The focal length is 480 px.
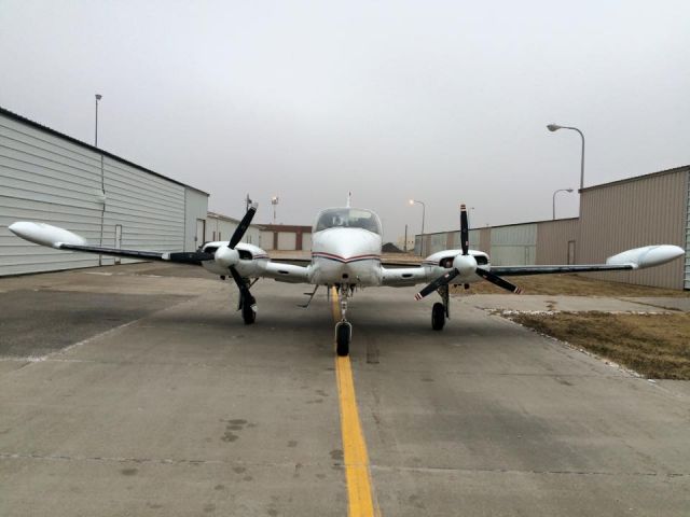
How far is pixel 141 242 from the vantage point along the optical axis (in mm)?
31734

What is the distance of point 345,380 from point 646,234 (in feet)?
73.8

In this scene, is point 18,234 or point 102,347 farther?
point 18,234

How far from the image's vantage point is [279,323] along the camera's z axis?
11.3m

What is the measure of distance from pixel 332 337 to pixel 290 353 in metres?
1.74

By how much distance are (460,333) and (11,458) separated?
858 centimetres

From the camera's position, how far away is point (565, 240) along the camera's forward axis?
32.6 meters

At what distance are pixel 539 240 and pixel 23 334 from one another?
1376 inches

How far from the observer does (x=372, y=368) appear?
718 centimetres

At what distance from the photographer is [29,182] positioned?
20766 millimetres

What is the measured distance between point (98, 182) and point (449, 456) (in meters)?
27.5

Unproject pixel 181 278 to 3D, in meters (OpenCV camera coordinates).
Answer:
(-7.94, 0.97, 23.17)

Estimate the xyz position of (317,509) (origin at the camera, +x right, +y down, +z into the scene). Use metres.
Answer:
(-0.19, 1.71, 3.23)

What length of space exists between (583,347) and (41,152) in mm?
23102

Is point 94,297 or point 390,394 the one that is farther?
point 94,297

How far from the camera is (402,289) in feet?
75.0

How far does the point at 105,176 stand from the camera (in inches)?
1073

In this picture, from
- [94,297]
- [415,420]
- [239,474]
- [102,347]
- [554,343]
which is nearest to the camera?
[239,474]

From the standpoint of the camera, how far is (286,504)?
3.29m

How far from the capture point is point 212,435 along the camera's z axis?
443cm

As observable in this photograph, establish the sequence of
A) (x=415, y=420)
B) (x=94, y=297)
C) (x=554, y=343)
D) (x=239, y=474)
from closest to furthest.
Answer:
(x=239, y=474), (x=415, y=420), (x=554, y=343), (x=94, y=297)

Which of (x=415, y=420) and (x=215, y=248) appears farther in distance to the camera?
(x=215, y=248)

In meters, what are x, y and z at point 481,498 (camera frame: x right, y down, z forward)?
(0.99, 1.74, 3.45)
